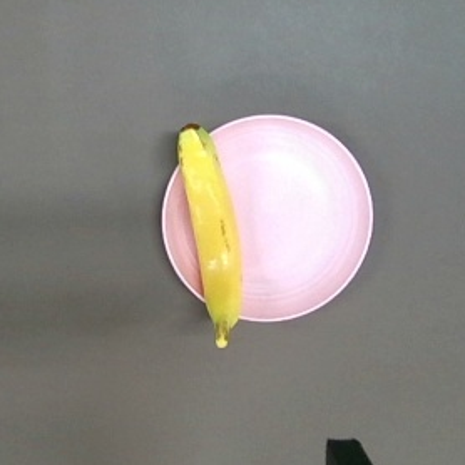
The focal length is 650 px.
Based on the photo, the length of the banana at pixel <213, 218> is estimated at 18.5 centimetres.
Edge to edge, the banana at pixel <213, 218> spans 3.7 centimetres.
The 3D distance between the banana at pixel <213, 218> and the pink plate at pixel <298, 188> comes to 9.9 centimetres.
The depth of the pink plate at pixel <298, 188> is 61.7 centimetres.
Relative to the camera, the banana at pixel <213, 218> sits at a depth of 57.3 centimetres.
